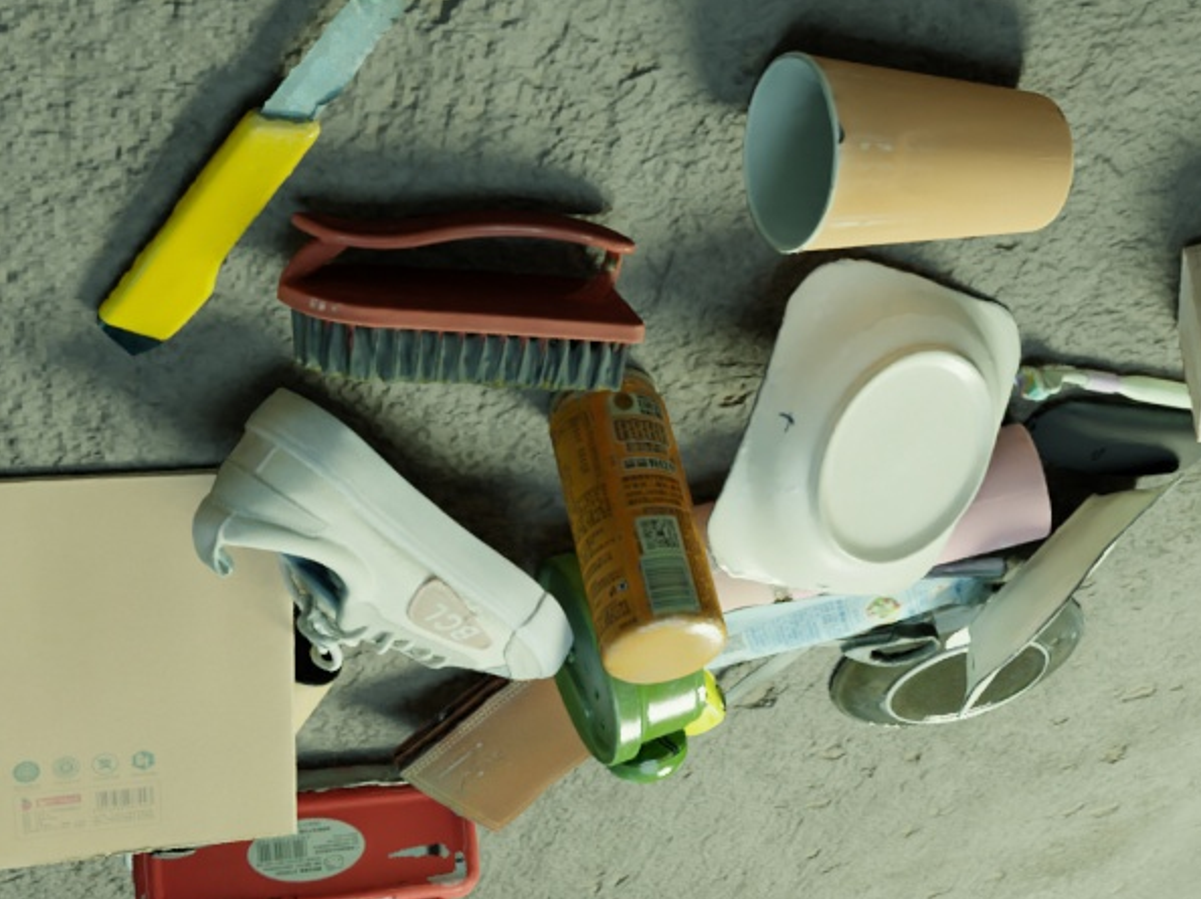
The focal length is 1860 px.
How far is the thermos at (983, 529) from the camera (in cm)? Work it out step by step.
Opposite edges: (713, 565), (1046, 484)
Physical size across the line of sight ≈ 18.3 cm
Size in the image = √((1046 - 713)² + (565 - 484)²) = 343 px
Distance = focal length · physical size / size in the image = 1860 · 18.3 / 343 = 99.2 cm
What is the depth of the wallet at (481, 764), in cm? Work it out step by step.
Opposite edges: (419, 790), (555, 682)
Physical size across the line of sight ≈ 10.4 cm
Size in the image = √((555 - 419)² + (790 - 682)²) = 174 px
Distance = focal length · physical size / size in the image = 1860 · 10.4 / 174 = 111.2 cm
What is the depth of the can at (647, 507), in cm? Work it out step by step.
Opposite edges: (601, 391), (671, 680)
Physical size across the line of sight ≈ 13.9 cm
Size in the image = √((671 - 601)² + (680 - 391)²) = 297 px
Distance = focal length · physical size / size in the image = 1860 · 13.9 / 297 = 87.1 cm
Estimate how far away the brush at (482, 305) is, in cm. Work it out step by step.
Opposite edges: (279, 300), (640, 319)
Physical size across the line of sight ≈ 15.0 cm
Size in the image = √((640 - 279)² + (319 - 300)²) = 361 px
Distance = focal length · physical size / size in the image = 1860 · 15.0 / 361 = 77.3 cm
